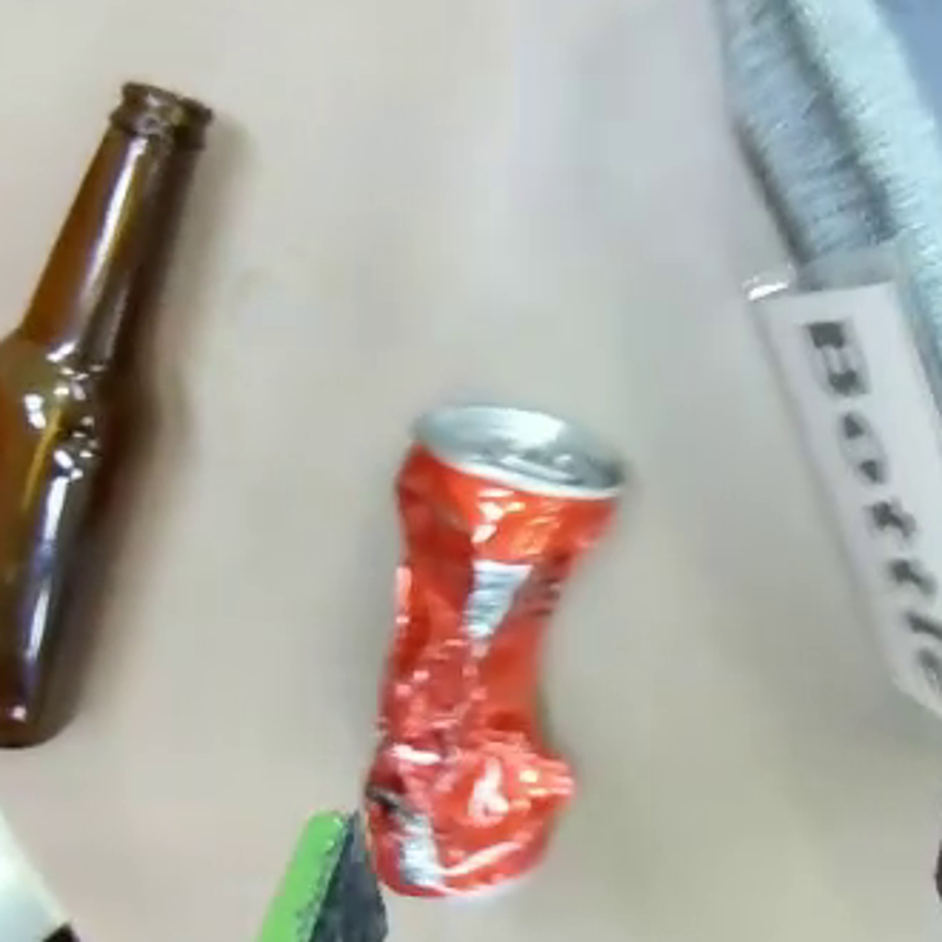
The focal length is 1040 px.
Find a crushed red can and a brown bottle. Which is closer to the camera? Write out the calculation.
Crushed red can: at (509, 489), depth ≈ 22.2 cm
Brown bottle: at (47, 432), depth ≈ 25.0 cm
Comparison: 22.2 < 25.0
Answer: crushed red can
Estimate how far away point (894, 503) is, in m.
0.213
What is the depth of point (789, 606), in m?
0.266
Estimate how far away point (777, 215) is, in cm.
23.9
